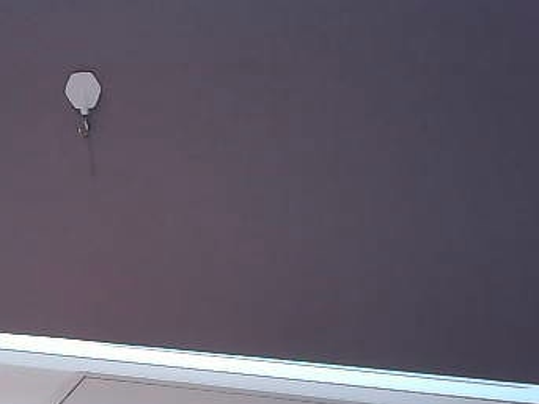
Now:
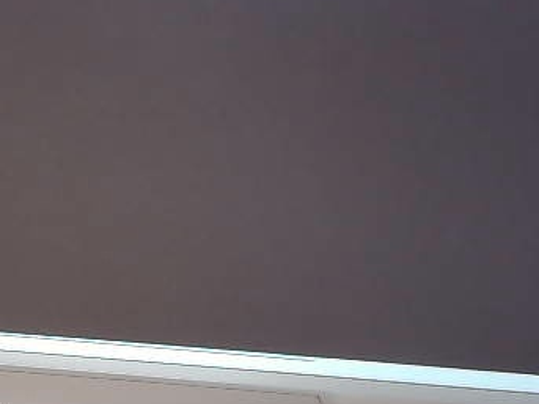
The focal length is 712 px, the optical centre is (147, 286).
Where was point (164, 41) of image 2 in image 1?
[360, 54]
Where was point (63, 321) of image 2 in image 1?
[252, 341]
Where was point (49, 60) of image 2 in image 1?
[240, 82]
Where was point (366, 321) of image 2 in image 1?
out of view
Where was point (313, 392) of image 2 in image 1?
out of view
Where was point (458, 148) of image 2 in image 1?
out of view
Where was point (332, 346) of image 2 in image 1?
out of view
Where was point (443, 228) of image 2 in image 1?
out of view
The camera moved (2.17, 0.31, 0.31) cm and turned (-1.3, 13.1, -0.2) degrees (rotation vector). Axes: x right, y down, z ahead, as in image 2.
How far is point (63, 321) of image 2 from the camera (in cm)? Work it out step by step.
Same point in image 1: (252, 341)
Lens distortion: small
Without the rotation = (252, 341) rotated by (1.3, -13.1, 0.2) degrees = (88, 324)
Parallax in x = 88 - 63 = 25 px
Pixels from centre = 88 - 147 = -59 px
Depth = (focal length * move right - pixels from centre * move ahead) / parallax = (712 * 2.17 - (-59) * 0.31) / 25 = (1545.04 - (-18.29)) / 25 = 1563.33 / 25 = 62.5 cm
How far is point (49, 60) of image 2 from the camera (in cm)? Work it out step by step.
Same point in image 1: (240, 82)
Lens distortion: small
Without the rotation = (240, 82) rotated by (1.3, -13.1, 0.2) degrees = (77, 65)
Parallax in x = 77 - 49 = 28 px
Pixels from centre = 77 - 147 = -70 px
Depth = (focal length * move right - pixels from centre * move ahead) / parallax = (712 * 2.17 - (-70) * 0.31) / 28 = (1545.04 - (-21.7)) / 28 = 1566.74 / 28 = 56.0 cm
